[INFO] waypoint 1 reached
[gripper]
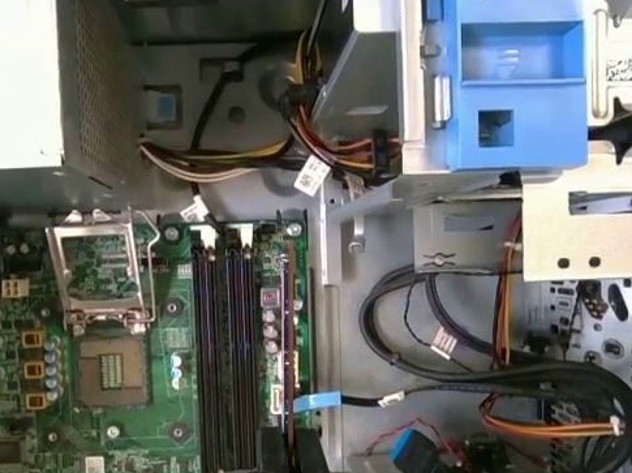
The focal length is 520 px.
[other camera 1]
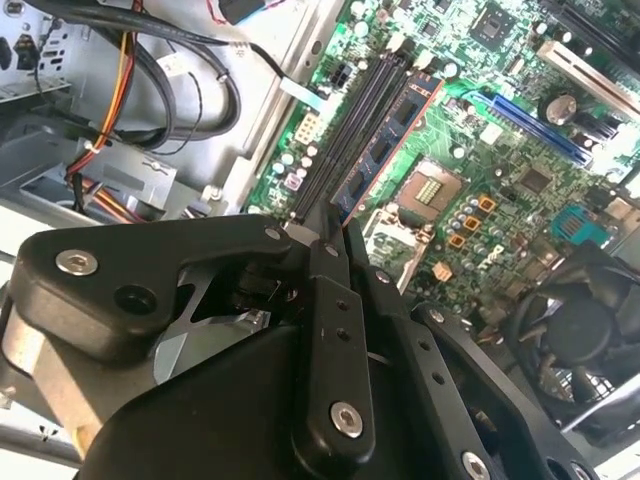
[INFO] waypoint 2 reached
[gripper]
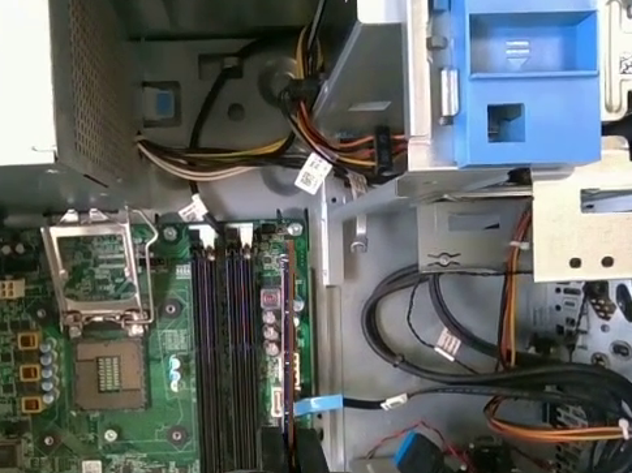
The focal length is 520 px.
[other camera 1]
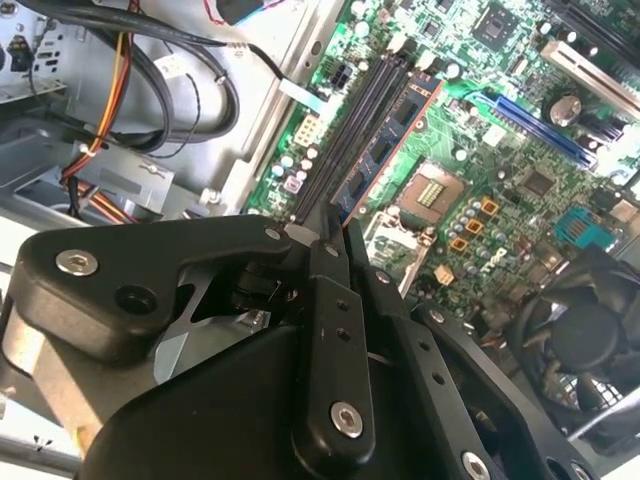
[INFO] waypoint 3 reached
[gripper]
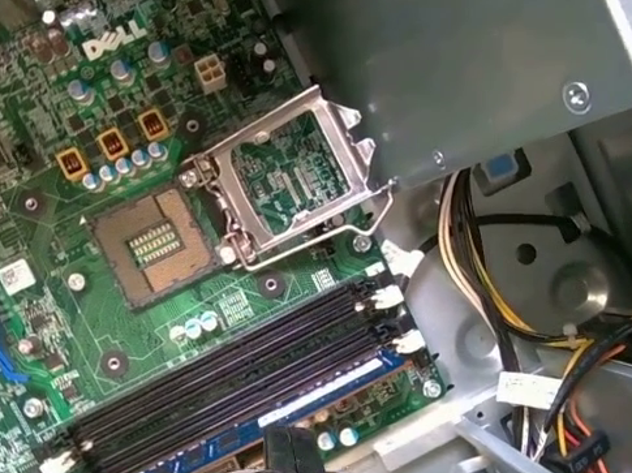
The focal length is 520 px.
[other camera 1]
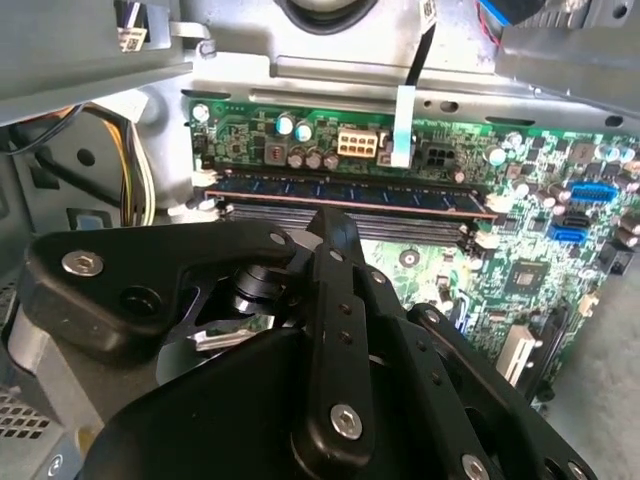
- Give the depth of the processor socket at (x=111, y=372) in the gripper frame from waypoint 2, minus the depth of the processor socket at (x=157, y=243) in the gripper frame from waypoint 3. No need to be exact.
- 81 millimetres
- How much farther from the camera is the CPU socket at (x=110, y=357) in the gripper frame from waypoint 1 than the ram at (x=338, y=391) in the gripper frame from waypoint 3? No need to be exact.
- 108 millimetres
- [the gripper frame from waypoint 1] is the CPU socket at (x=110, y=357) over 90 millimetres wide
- no
